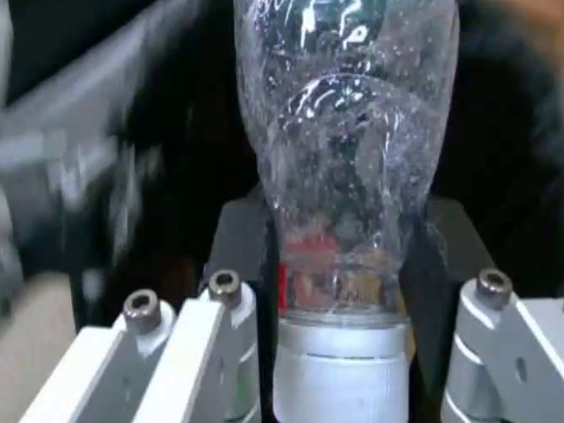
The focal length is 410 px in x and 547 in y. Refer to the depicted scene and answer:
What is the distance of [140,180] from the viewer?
0.762 ft

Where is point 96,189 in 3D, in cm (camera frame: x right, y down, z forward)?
(-8.9, -0.8, 20.2)

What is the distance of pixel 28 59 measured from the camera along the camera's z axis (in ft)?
1.778

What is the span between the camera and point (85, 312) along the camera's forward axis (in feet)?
0.684

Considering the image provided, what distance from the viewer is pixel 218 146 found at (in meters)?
0.266

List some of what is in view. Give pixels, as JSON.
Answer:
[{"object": "bottle", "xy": [347, 92]}]

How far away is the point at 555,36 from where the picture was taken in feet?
1.942

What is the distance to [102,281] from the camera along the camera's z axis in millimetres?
211

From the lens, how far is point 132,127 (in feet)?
0.736

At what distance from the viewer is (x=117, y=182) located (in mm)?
216
